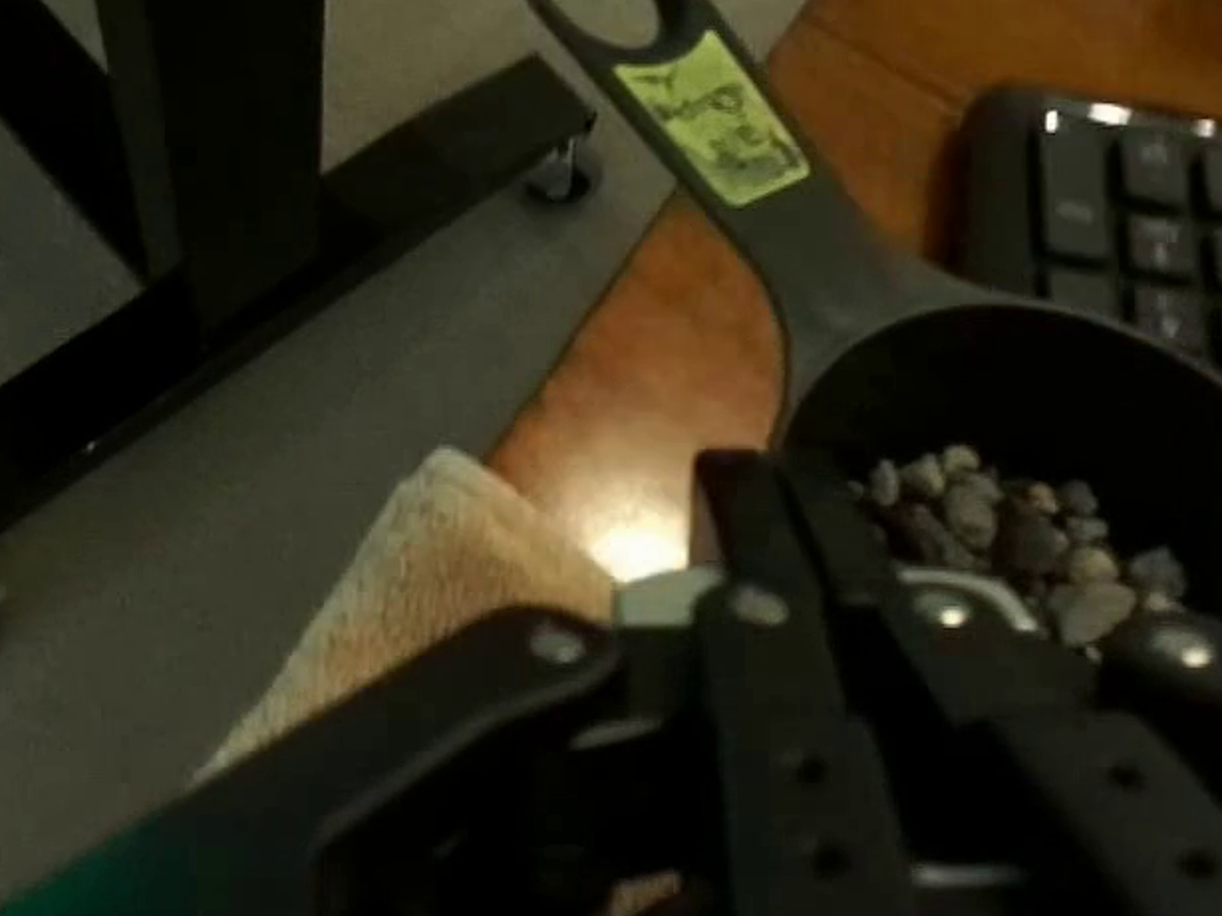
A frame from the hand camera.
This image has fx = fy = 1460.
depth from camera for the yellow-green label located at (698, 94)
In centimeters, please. 18.6 centimeters
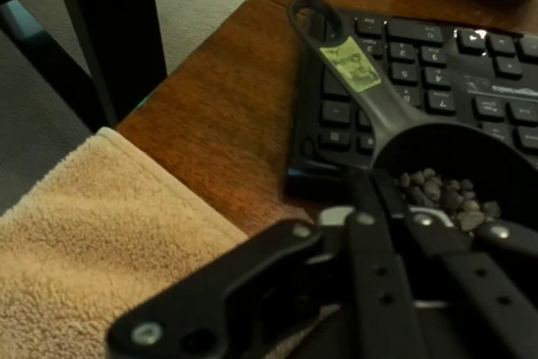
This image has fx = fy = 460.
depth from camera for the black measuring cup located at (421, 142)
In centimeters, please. 18.3 centimeters
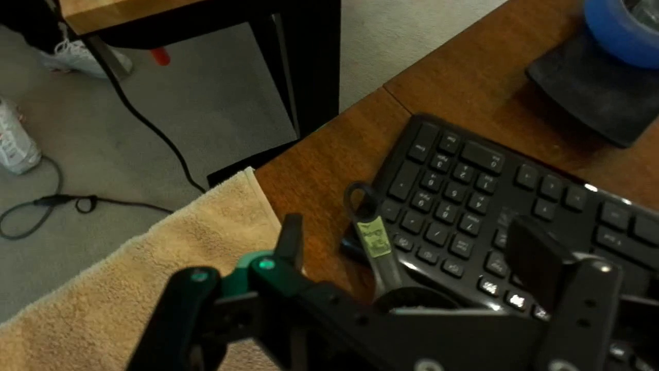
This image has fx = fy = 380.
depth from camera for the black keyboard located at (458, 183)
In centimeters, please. 28.9 centimeters
